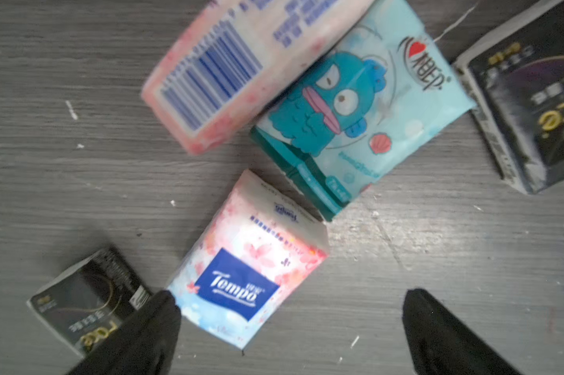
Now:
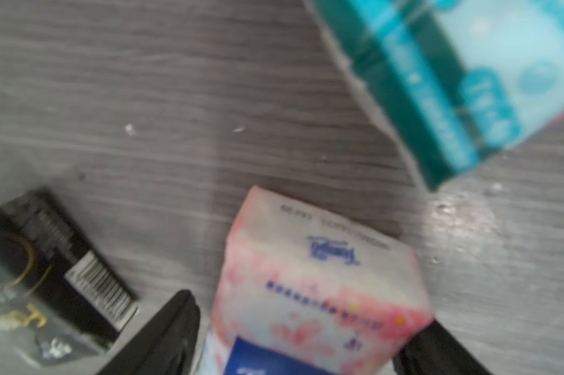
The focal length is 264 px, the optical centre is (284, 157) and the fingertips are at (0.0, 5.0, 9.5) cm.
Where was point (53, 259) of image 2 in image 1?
[122, 290]
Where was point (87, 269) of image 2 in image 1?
[140, 296]
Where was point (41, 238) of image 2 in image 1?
[115, 277]
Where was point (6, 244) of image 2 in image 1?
[98, 282]
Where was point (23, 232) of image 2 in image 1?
[105, 274]
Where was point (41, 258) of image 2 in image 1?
[117, 290]
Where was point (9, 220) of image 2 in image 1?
[98, 266]
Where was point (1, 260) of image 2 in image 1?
[97, 292]
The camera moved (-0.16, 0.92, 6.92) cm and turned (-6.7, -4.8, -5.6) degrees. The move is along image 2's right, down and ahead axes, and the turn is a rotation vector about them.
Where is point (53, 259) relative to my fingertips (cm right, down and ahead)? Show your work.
Same point in image 1: (122, 290)
Lens distortion: small
With the camera's turn undone = (122, 290) rotated by (6.7, 4.8, 5.6) degrees = (148, 235)
Disparity in x = 148 − 53 = 95 px
Pixels from centre = 148 − 284 = -136 px
Depth = (focal length × move right − pixels from centre × move ahead) / disparity = (264 × (-0.16) − (-136) × 6.92) / 95 = (-42.24 − (-941.12)) / 95 = 898.88 / 95 = 9.5 cm
Right of the camera ≈ -8.3 cm
Down from the camera ≈ 3.4 cm
Offset = (right, down, depth) − fingertips = (-8.3, 3.4, 9.5) − (0.0, 5.0, 9.5) = (-8.3, -1.6, 0.0) cm
Between the fingers? no
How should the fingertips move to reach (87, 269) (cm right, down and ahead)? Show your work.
Same point in image 1: (140, 296)
Lens distortion: small
With the camera's turn undone = (140, 296) rotated by (6.7, 4.8, 5.6) degrees = (163, 242)
Disparity in x = 163 − 87 = 76 px
Pixels from centre = 163 − 284 = -121 px
Depth = (focal length × move right − pixels from centre × move ahead) / disparity = (264 × (-0.16) − (-121) × 6.92) / 76 = (-42.24 − (-837.32)) / 76 = 795.08 / 76 = 10.5 cm
Right of the camera ≈ -7.9 cm
Down from the camera ≈ 4.2 cm
Offset = (right, down, depth) − fingertips = (-7.9, 4.2, 10.5) − (0.0, 5.0, 9.5) = (-7.9, -0.8, 1.0) cm
Between the fingers? no
